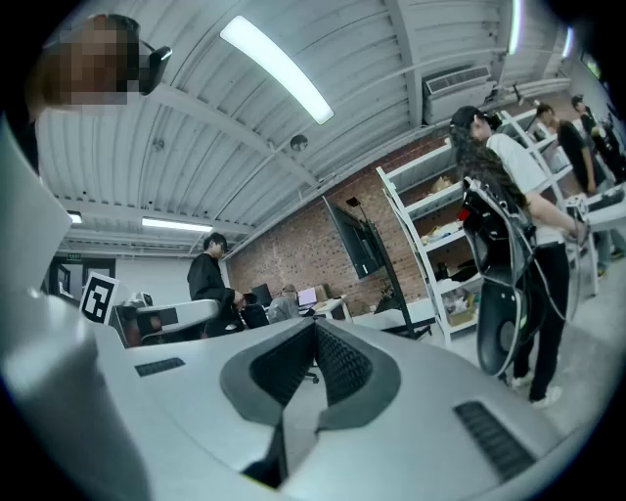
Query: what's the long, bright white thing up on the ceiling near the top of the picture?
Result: it's a ceiling light.
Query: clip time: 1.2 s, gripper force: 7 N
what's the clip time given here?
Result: 1.2 s
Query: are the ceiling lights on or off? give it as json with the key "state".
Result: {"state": "on"}
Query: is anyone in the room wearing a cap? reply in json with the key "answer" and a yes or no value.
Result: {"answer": "yes"}
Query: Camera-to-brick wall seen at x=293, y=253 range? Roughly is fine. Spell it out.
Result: two hundred eighty-two centimetres
